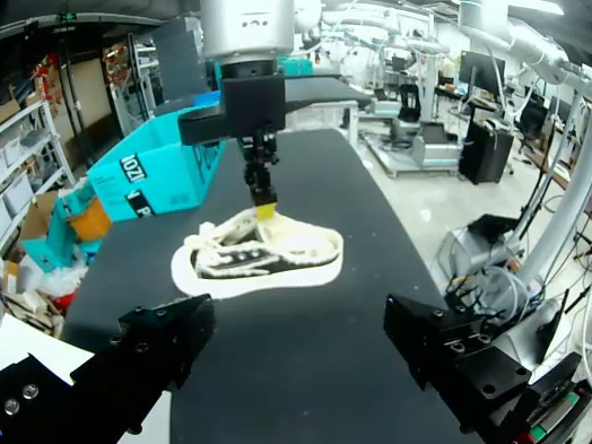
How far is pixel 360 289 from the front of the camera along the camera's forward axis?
0.327m

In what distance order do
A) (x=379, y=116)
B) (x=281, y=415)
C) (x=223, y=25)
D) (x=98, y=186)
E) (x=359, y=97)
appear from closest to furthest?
(x=223, y=25), (x=281, y=415), (x=98, y=186), (x=359, y=97), (x=379, y=116)

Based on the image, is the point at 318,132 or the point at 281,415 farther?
the point at 318,132

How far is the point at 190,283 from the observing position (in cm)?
31.5

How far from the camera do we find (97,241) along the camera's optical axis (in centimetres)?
126.9

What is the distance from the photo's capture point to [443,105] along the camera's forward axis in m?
3.289

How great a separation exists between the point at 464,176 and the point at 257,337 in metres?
2.333

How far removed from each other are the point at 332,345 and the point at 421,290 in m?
0.156

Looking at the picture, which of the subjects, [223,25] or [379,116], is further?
[379,116]

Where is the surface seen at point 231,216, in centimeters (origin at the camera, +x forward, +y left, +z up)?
(48.1, 13.4, 1.1)

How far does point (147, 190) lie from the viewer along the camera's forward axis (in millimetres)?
460

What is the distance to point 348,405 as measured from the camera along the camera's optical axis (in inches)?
8.15

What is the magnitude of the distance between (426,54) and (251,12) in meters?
1.957

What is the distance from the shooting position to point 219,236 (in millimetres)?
319

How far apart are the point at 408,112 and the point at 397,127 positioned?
0.218 m

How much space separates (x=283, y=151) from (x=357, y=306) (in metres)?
0.527

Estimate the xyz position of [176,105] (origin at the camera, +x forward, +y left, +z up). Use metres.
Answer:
(1.384, 0.840, 0.810)

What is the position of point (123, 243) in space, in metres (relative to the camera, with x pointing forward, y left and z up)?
(0.439, 0.390, -0.051)

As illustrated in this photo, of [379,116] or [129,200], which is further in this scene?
[379,116]

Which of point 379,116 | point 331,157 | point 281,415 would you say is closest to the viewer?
point 281,415

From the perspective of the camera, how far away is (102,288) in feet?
1.130

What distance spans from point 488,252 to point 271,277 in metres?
1.030

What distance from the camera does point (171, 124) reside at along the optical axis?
731 mm
